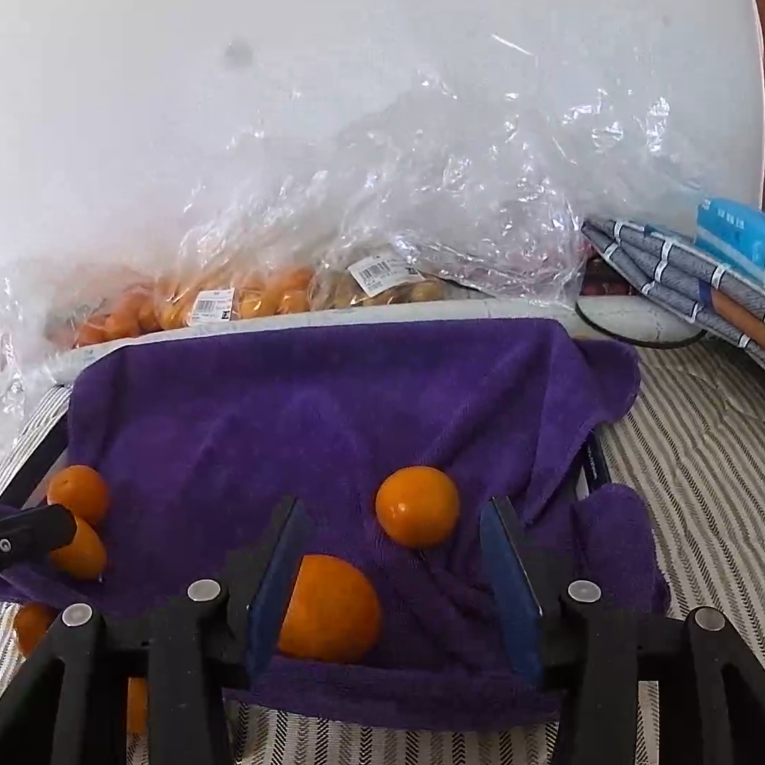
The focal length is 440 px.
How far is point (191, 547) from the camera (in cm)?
18.9
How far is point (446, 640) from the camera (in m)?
0.139
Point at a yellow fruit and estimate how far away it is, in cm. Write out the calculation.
Location: (418, 502)
Endpoints: (375, 507), (459, 507)
Size in the image = 459 - 375 = 84 px
True size ~ 3.3 cm
Depth = focal length * true size / size in the image = 440 * 3.3 / 84 = 17.3 cm
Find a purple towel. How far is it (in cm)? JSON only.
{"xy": [196, 431], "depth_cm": 26.1}
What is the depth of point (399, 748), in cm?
11.3
